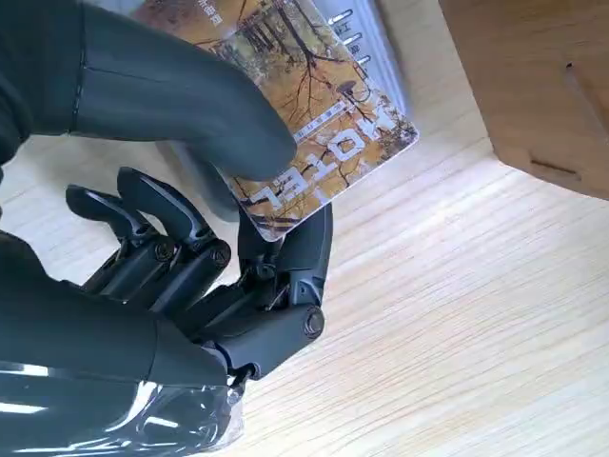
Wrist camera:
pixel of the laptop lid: Not in view.
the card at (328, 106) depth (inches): 5
